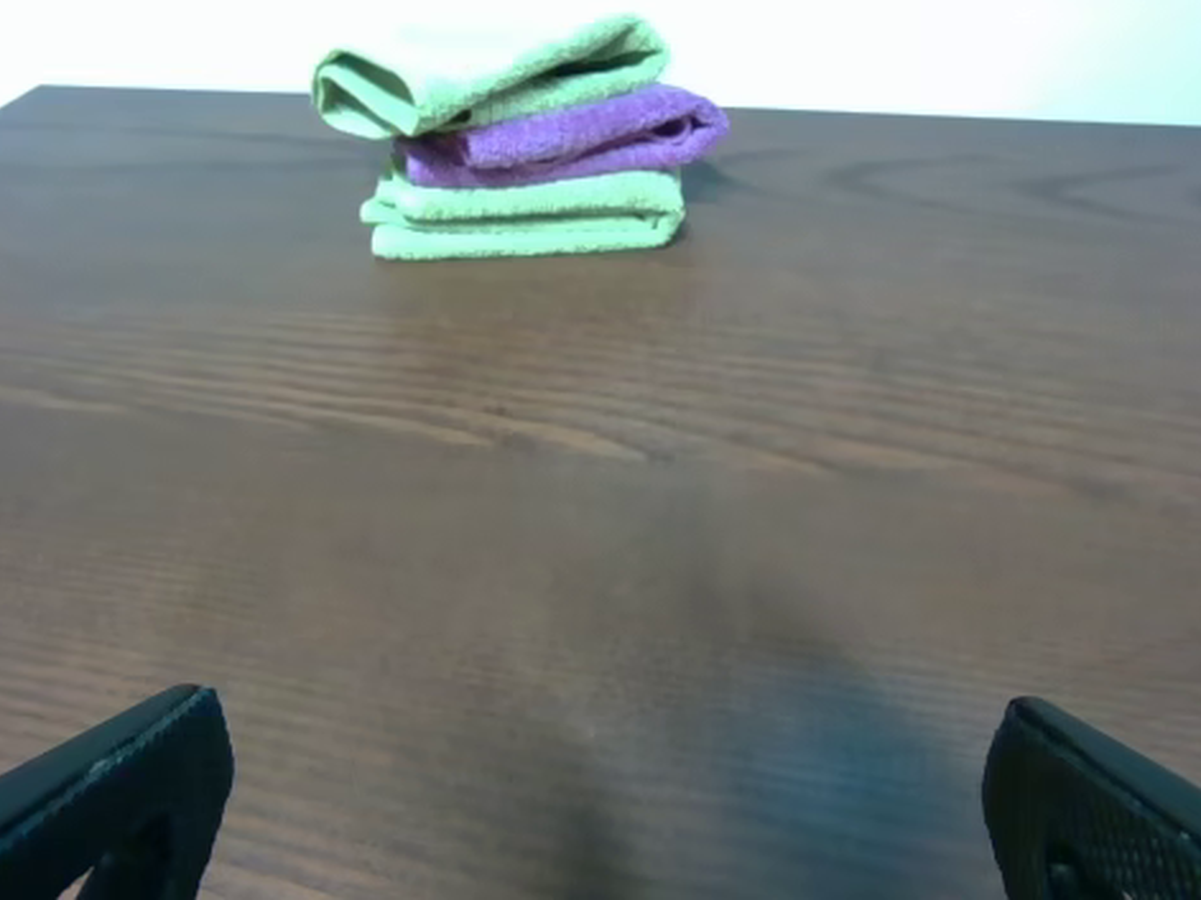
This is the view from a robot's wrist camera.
I'm wondering how far the purple towel located at (648, 131) is from the cloth located at (416, 82). A rough figure will do.
around 13 cm
The purple towel located at (648, 131) — how wide is it in reality? A rough figure will do.
around 3 cm
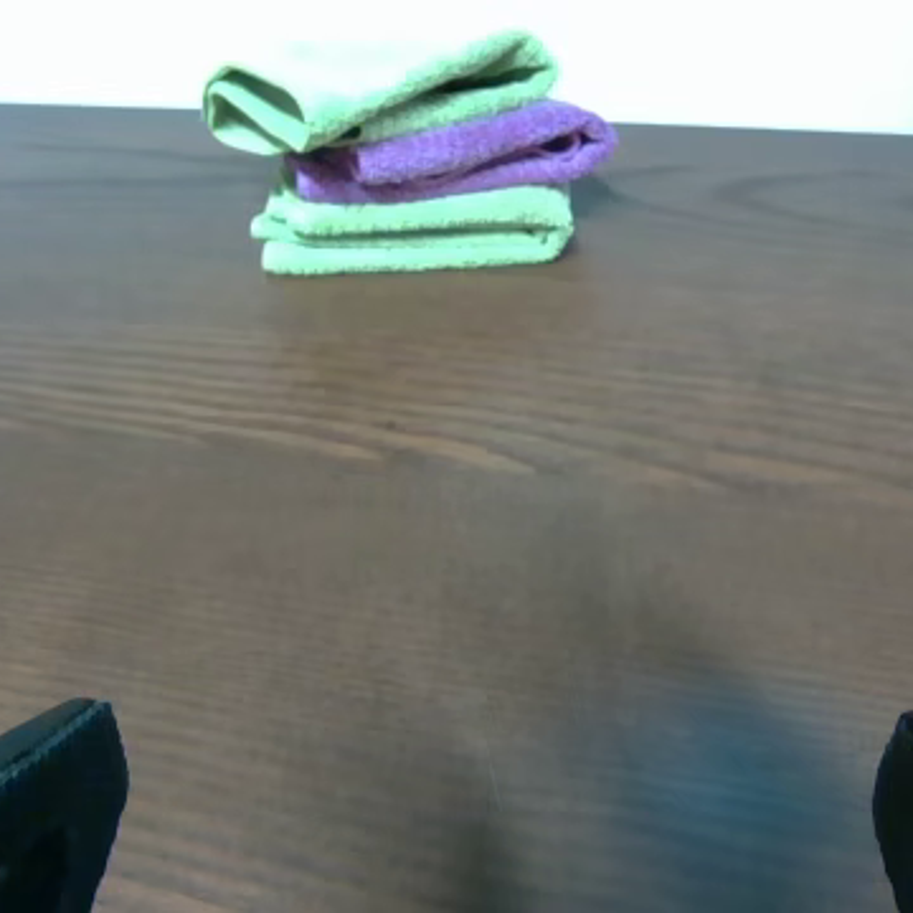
I'm wondering how far the cloth located at (310, 97) is from the purple towel located at (541, 143). A rough figure will do.
around 13 cm
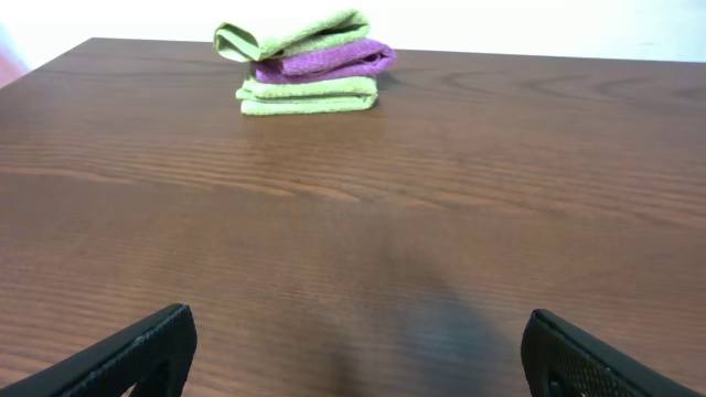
I'm wondering how far the cloth located at (256, 39) is from the purple towel located at (361, 58). A rough figure will do.
around 13 cm
